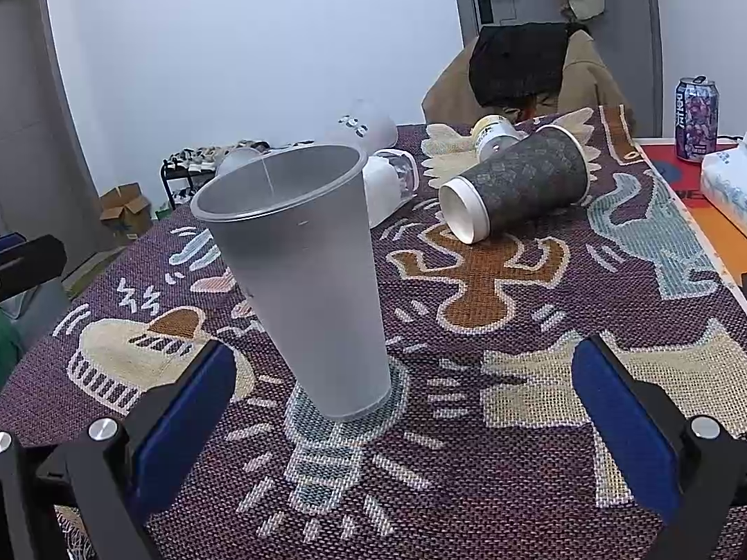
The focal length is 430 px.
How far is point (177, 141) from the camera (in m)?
2.190
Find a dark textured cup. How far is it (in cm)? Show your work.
Pixel: (538, 176)
Edges: (497, 153), (530, 217)
Span in pixels = √((530 - 497)² + (217 - 153)²) = 72 px
True span ≈ 6.7 cm
Distance = focal length · true span / span in pixels = 430 · 6.7 / 72 = 40.0 cm
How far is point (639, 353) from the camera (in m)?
0.234
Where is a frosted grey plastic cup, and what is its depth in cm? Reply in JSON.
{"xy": [284, 216], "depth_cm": 16.1}
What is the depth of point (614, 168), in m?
0.504
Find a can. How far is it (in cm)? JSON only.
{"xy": [696, 94], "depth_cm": 44.1}
